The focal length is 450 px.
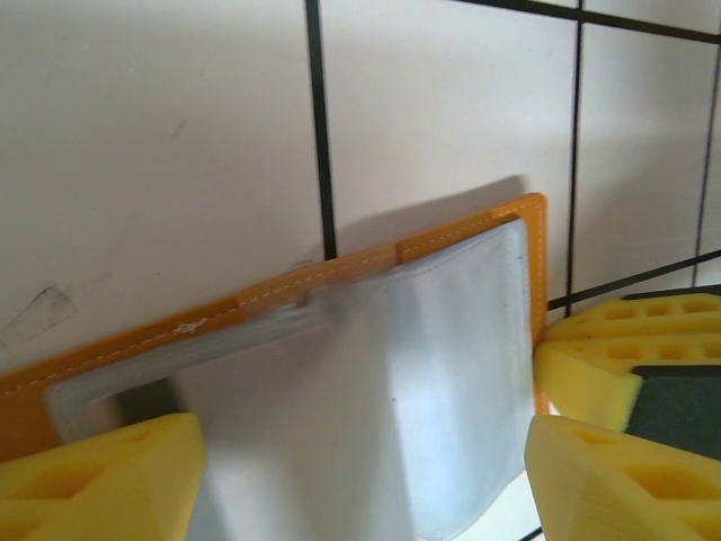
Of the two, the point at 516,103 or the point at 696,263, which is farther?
the point at 696,263

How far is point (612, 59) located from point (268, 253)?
0.145 metres

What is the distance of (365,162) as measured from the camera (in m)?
0.117

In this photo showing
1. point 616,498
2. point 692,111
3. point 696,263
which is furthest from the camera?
point 696,263

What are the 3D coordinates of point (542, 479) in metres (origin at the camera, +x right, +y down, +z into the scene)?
(0.036, 0.041, 0.087)

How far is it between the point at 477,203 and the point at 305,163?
0.058 meters

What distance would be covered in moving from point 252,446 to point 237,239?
1.90 inches

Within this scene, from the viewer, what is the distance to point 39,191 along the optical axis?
83 millimetres

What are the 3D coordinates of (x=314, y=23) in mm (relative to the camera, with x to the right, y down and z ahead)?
(-10, -59, 104)

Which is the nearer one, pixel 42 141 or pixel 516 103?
pixel 42 141

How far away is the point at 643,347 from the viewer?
137 mm

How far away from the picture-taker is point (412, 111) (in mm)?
121

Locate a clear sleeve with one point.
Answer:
[451, 372]

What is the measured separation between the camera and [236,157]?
3.95 inches

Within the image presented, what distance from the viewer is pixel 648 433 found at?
0.126 m

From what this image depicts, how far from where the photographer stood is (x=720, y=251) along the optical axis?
0.229 meters

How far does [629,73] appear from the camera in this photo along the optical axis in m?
0.167

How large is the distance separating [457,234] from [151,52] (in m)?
0.090
